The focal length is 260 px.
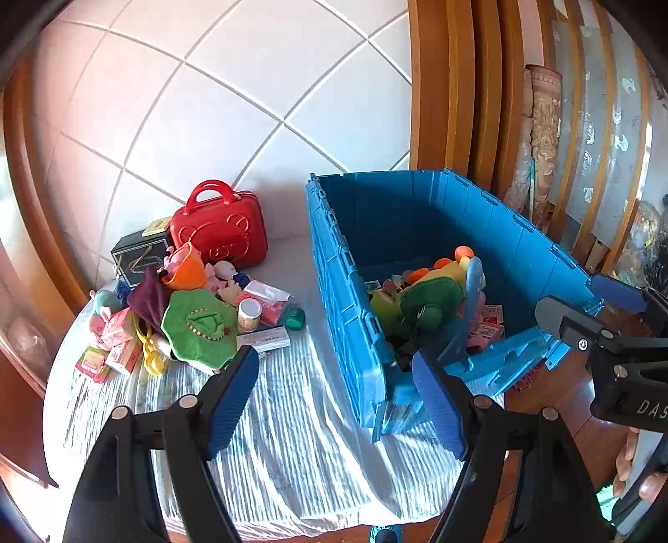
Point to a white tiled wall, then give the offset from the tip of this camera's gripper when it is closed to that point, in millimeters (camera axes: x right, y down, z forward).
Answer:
(234, 108), offset (-305, -564, 481)

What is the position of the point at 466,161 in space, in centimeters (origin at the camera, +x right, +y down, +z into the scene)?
(46.5, -42.1, 74.0)

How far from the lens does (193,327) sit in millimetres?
491

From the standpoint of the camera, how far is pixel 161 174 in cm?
66.5

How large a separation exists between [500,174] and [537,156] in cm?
28.2

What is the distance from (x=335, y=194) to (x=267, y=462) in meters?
0.62

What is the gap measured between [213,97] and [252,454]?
921 mm

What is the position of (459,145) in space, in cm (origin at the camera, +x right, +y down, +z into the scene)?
(42.0, -45.5, 69.8)

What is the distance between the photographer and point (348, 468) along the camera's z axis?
353mm

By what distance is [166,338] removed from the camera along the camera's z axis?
0.53 metres

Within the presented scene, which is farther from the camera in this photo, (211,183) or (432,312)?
(211,183)

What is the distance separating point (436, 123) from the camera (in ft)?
2.22

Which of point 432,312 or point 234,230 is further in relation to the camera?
point 234,230

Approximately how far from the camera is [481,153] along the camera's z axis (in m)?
0.73

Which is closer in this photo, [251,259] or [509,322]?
[509,322]

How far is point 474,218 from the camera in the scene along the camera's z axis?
1.774 ft

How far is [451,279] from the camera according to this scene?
1.252 feet

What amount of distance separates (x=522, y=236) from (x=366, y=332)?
40.2cm
